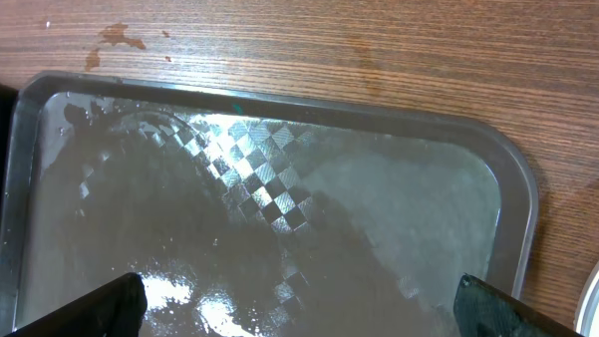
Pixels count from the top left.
the spot at pixel (108,312) ↔ the spot at pixel (402,277) distance (inches) = 7
far object the spot at pixel (69,283) vs the spot at pixel (108,312) = spot at pixel (69,283)
distant one of the spot at pixel (131,335), the spot at pixel (402,277) = spot at pixel (402,277)
the spot at pixel (487,261) ↔ the spot at pixel (131,335) distance (inches) = 7
the spot at pixel (367,172) depth estimate (inches) = 8
depth at the spot at pixel (352,76) (inches) = 8
the spot at pixel (487,261) depth from viewpoint (inches) = 7
